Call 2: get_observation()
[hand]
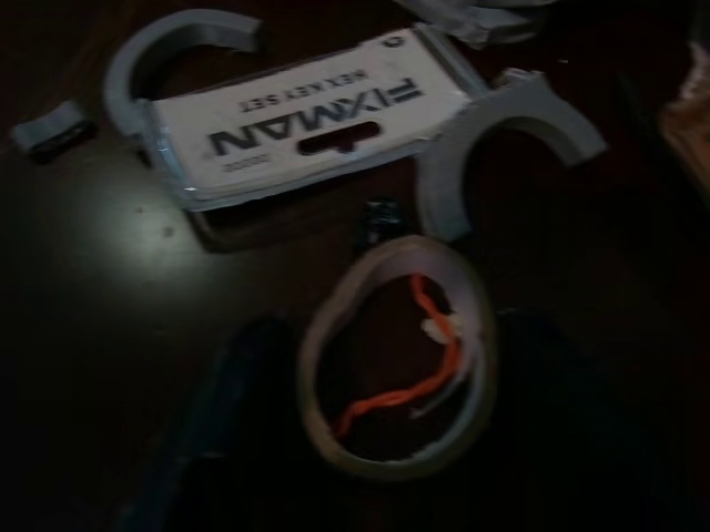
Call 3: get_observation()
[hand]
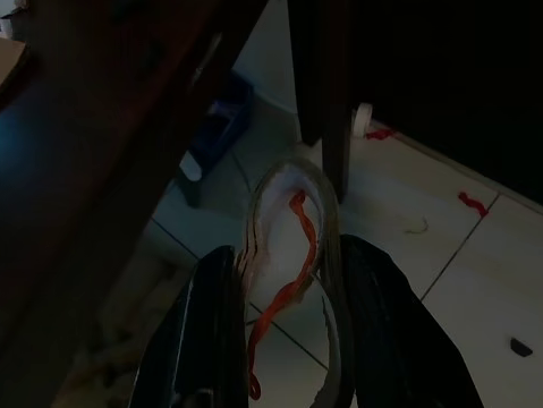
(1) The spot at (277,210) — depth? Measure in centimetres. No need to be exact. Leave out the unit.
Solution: 12
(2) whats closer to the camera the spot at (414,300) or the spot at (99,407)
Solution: spot at (414,300)
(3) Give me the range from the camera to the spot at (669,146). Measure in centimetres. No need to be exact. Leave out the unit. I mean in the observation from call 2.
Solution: 12
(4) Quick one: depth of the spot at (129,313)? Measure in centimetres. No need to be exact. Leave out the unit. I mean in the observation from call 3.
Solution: 96
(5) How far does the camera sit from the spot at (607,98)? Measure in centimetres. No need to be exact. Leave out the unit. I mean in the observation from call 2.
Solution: 14
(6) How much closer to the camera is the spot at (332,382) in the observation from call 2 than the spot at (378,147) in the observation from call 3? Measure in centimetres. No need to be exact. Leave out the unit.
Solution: 99
